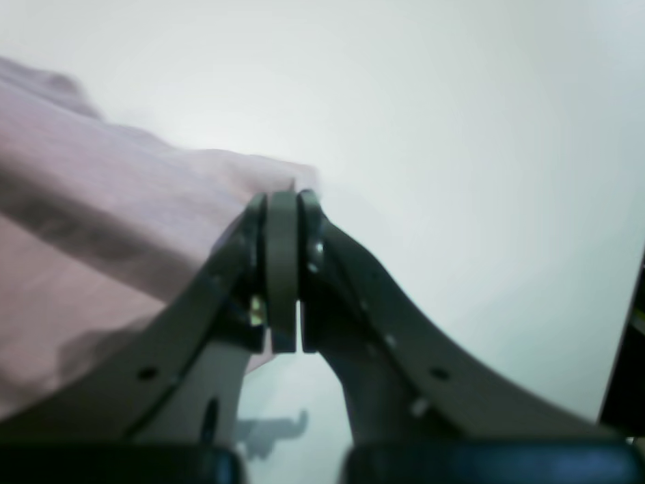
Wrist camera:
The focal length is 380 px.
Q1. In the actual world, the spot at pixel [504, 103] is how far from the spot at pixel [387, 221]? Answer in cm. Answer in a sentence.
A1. The direct distance between the spot at pixel [504, 103] and the spot at pixel [387, 221] works out to 15.3 centimeters.

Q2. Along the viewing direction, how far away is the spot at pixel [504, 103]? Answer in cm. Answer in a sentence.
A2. From where the picture was taken, the spot at pixel [504, 103] is about 31.8 centimeters away.

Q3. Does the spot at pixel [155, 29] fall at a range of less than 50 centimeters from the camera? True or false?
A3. true

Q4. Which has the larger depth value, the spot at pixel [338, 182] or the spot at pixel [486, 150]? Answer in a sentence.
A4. In terms of distance to the camera, between the spot at pixel [338, 182] and the spot at pixel [486, 150] the larger belongs to the spot at pixel [486, 150].

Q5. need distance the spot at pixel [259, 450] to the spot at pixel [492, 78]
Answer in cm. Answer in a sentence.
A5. Taking depth into account, the spot at pixel [259, 450] and the spot at pixel [492, 78] are 33.4 centimeters apart.

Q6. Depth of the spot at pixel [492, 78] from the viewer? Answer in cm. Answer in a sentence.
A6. From where the picture was taken, the spot at pixel [492, 78] is about 31.3 centimeters away.

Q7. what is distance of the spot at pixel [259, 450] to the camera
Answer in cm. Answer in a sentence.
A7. Relative to the camera, the spot at pixel [259, 450] sits at a depth of 23.9 centimeters.

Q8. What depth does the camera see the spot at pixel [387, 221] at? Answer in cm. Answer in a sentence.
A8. The estimated depth of the spot at pixel [387, 221] from the camera is 27.5 centimeters.

